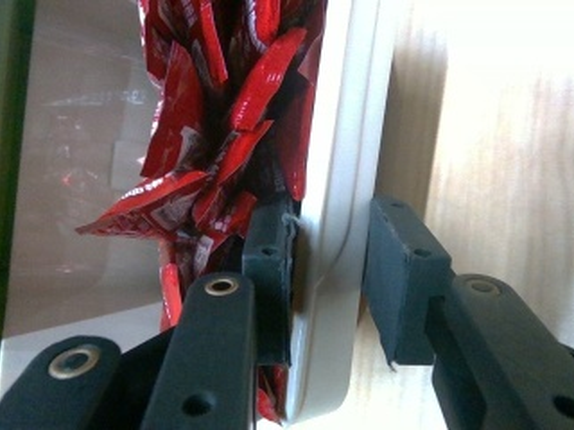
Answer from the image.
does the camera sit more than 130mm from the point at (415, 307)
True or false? False
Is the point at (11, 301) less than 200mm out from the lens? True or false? True
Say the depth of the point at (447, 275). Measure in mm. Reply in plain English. Close to 72mm.
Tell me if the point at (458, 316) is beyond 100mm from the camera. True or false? False
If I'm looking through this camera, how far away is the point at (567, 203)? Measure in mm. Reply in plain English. 101mm, roughly.
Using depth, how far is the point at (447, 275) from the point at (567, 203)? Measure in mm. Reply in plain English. Approximately 55mm.
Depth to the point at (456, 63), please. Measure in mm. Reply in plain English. Its depth is about 131mm.
